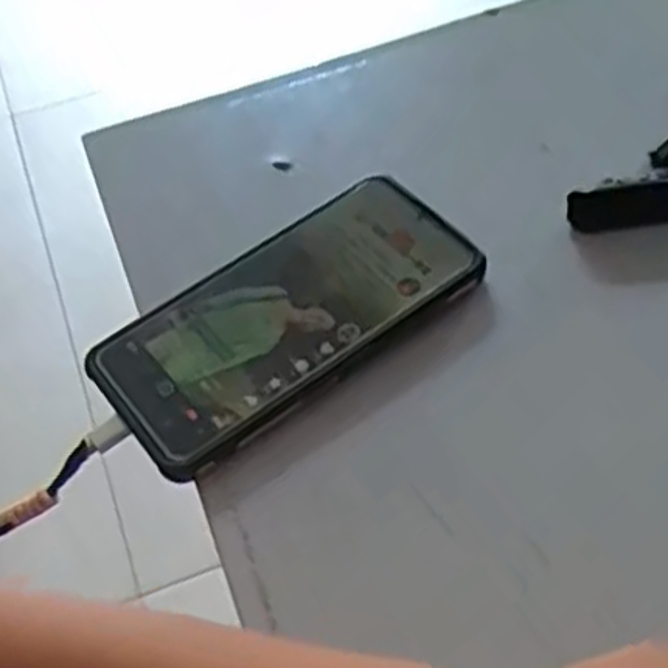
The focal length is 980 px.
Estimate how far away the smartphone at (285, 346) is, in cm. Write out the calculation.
Edge pixels: (126, 427), (436, 213)
Actual size across the view ≈ 16.3 cm
Apparent size = √((436 − 126)² + (427 − 213)²) = 377 px
Distance from the camera = focal length × actual size ÷ apparent size = 980 × 16.3 ÷ 377 = 42.4 cm
